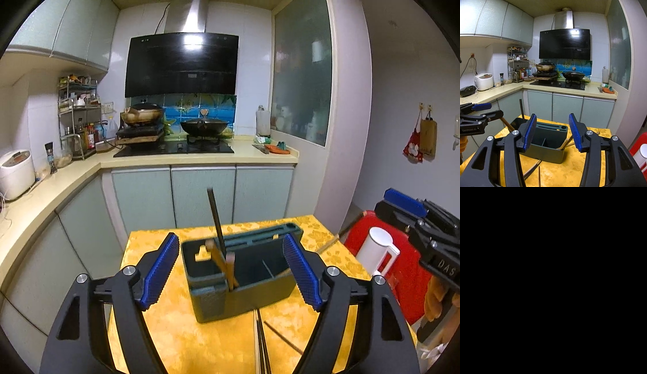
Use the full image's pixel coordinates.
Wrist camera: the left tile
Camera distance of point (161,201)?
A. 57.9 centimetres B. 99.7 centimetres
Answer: B
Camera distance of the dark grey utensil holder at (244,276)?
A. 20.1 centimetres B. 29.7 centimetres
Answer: B
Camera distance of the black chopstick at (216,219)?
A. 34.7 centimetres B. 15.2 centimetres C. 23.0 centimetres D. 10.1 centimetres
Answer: C
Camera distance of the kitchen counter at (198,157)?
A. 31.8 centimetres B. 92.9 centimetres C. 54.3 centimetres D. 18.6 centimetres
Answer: B
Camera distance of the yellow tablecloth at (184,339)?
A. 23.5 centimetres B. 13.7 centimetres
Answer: A
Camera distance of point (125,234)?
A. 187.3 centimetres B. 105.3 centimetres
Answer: B
